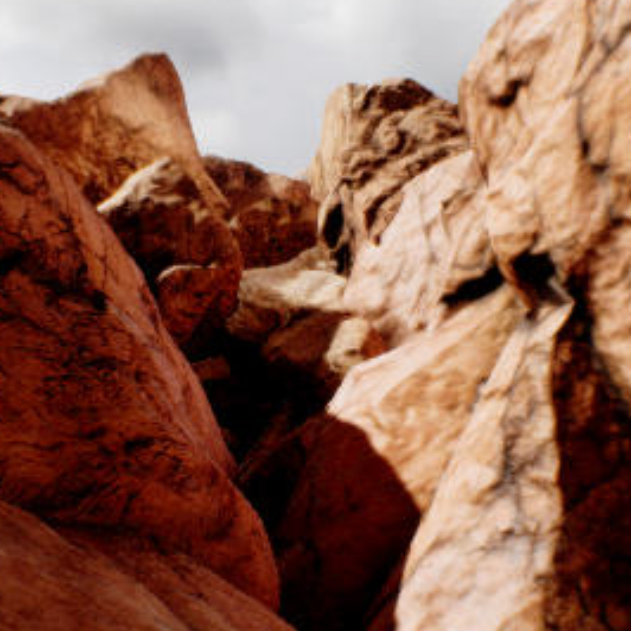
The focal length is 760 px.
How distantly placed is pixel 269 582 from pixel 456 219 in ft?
46.0

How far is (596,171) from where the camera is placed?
16.0 m

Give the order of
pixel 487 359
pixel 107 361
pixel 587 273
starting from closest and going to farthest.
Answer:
pixel 587 273 < pixel 107 361 < pixel 487 359

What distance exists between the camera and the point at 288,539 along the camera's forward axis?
20.3 meters

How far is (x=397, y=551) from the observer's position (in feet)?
59.7

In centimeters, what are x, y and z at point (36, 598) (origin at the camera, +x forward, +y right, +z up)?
(666, -261, -264)

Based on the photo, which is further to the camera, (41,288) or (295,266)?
(295,266)

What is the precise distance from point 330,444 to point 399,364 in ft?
10.6

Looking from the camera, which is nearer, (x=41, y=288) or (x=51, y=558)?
(x=51, y=558)

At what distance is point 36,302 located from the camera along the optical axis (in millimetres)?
18124

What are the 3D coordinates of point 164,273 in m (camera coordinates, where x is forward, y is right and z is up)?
(39.18, -8.08, 2.14)

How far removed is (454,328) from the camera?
22.7 metres

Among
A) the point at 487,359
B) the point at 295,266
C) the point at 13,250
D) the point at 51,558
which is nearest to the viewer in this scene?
the point at 51,558

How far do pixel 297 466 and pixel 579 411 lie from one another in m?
9.85

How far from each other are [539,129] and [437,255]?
20710mm

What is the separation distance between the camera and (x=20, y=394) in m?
14.5

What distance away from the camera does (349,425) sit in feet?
69.0

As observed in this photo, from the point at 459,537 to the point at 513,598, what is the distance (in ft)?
5.42

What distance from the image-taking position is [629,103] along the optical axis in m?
15.3

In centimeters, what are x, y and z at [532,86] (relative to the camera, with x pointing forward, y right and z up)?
(1944, 504, 546)

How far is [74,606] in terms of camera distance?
6981mm

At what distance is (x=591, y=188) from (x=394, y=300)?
1003 inches

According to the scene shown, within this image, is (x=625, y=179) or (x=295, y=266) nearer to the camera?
(x=625, y=179)
